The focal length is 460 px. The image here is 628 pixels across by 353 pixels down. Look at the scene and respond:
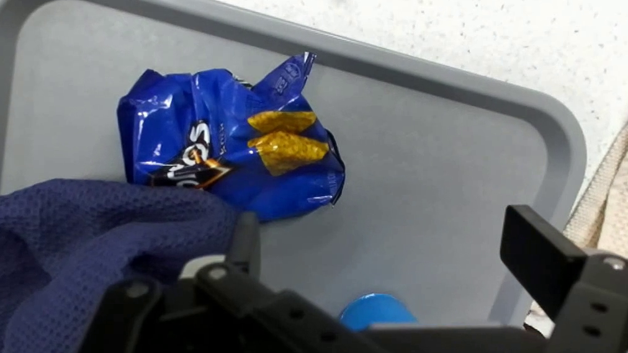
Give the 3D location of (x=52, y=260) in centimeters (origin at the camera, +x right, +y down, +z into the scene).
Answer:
(-14.7, 4.7, 25.0)

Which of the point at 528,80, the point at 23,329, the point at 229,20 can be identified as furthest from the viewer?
the point at 528,80

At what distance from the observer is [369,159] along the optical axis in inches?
12.75

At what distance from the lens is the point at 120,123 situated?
0.831 feet

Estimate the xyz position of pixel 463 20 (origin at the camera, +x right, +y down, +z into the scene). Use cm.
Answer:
(10.0, -10.5, 31.1)

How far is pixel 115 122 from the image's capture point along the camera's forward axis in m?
0.295

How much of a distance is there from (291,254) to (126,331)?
0.245m

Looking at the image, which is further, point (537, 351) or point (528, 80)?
point (528, 80)

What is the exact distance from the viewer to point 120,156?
30.2 cm

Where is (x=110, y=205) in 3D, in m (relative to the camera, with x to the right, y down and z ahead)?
(-0.110, 0.015, 0.241)

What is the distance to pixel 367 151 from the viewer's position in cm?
32.2

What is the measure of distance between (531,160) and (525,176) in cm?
1.2

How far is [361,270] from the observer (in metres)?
0.346

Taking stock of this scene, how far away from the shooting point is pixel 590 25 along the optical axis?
12.74 inches

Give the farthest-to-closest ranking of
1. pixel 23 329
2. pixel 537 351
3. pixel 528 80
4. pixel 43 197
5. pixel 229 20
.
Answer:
pixel 528 80 > pixel 229 20 > pixel 43 197 > pixel 23 329 > pixel 537 351

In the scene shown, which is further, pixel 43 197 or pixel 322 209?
pixel 322 209

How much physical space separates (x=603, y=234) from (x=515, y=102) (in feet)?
0.451

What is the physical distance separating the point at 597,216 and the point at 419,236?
141mm

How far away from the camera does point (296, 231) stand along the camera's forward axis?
331 millimetres

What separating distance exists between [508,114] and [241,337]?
28.8cm

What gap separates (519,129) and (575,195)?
66mm

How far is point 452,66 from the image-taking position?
0.318 meters

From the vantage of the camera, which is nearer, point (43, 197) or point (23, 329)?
point (23, 329)
